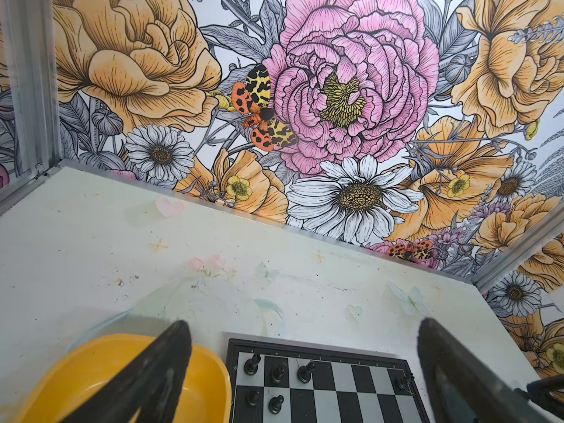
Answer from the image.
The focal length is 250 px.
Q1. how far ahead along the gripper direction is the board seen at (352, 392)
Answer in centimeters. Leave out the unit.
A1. 13.9

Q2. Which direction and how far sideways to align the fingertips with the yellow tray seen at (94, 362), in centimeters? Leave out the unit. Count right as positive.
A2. -21.2

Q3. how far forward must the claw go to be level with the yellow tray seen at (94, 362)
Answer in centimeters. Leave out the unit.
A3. 9.4

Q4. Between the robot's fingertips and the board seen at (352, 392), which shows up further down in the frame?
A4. the board seen at (352, 392)

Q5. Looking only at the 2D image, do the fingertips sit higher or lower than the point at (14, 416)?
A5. higher

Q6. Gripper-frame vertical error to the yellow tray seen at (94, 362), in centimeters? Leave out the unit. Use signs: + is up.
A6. -16.8

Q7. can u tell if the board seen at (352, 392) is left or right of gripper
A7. right

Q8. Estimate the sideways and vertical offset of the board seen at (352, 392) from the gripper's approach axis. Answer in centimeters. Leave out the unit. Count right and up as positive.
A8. 7.1, -31.6

